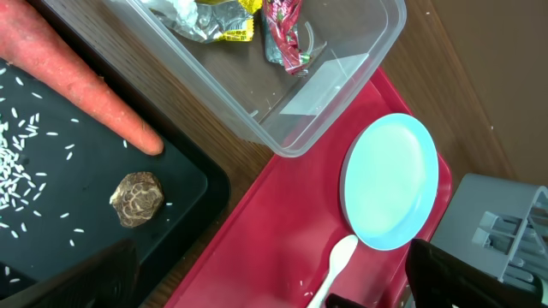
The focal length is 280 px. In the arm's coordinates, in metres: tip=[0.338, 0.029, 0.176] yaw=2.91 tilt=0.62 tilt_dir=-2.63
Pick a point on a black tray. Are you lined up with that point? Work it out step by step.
Black tray: at (84, 176)
Where the gripper would land if it went straight down: (180, 180)
Gap right in the image ~ -0.076 m
Gap up in the image ~ 0.008 m
Image right, in the arm's axes = (cos(yaw), sin(yaw)) = (cos(2.91), sin(2.91)) = (-0.973, 0.230)
Image up, in the arm's axes = (-sin(yaw), cos(yaw)) = (-0.230, -0.973)
Move = gap right * image right + gap up * image up = -0.076 * (-0.973, 0.230) + 0.008 * (-0.230, -0.973) = (0.072, -0.025) m
New position = tip + move = (0.338, 0.029) + (0.072, -0.025) = (0.410, 0.004) m
Distance to move = sqrt(0.072**2 + (-0.025)**2) = 0.076 m
Lined up (within 0.02 m)? 0.076 >= 0.02, so no
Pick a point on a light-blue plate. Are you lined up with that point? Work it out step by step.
Light-blue plate: at (389, 174)
Where the gripper would land if it went straight down: (180, 180)
Gap right in the image ~ 0.283 m
Gap up in the image ~ -0.008 m, ignoring height (the point only appears above the landing spot because of the viewpoint)
Image right, in the arm's axes = (cos(yaw), sin(yaw)) = (cos(2.91), sin(2.91)) = (-0.973, 0.230)
Image up, in the arm's axes = (-sin(yaw), cos(yaw)) = (-0.230, -0.973)
Move = gap right * image right + gap up * image up = 0.283 * (-0.973, 0.230) + (-0.008) * (-0.230, -0.973) = (-0.274, 0.073) m
New position = tip + move = (0.338, 0.029) + (-0.274, 0.073) = (0.064, 0.102) m
Distance to move = sqrt((-0.274)**2 + 0.073**2) = 0.284 m
Lined up (within 0.02 m)? 0.284 >= 0.02, so no
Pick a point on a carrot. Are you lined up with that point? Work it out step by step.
Carrot: at (35, 50)
Where the gripper would land if it went straight down: (180, 180)
Gap right in the image ~ -0.096 m
Gap up in the image ~ 0.096 m
Image right, in the arm's axes = (cos(yaw), sin(yaw)) = (cos(2.91), sin(2.91)) = (-0.973, 0.230)
Image up, in the arm's axes = (-sin(yaw), cos(yaw)) = (-0.230, -0.973)
Move = gap right * image right + gap up * image up = -0.096 * (-0.973, 0.230) + 0.096 * (-0.230, -0.973) = (0.071, -0.115) m
New position = tip + move = (0.338, 0.029) + (0.071, -0.115) = (0.409, -0.086) m
Distance to move = sqrt(0.071**2 + (-0.115)**2) = 0.135 m
Lined up (within 0.02 m)? 0.135 >= 0.02, so no
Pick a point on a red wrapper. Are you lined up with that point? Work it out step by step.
Red wrapper: at (278, 20)
Where the gripper would land if it went straight down: (180, 180)
Gap right in the image ~ 0.093 m
Gap up in the image ~ 0.161 m
Image right, in the arm's axes = (cos(yaw), sin(yaw)) = (cos(2.91), sin(2.91)) = (-0.973, 0.230)
Image up, in the arm's axes = (-sin(yaw), cos(yaw)) = (-0.230, -0.973)
Move = gap right * image right + gap up * image up = 0.093 * (-0.973, 0.230) + 0.161 * (-0.230, -0.973) = (-0.128, -0.135) m
New position = tip + move = (0.338, 0.029) + (-0.128, -0.135) = (0.210, -0.106) m
Distance to move = sqrt((-0.128)**2 + (-0.135)**2) = 0.186 m
Lined up (within 0.02 m)? 0.186 >= 0.02, so no
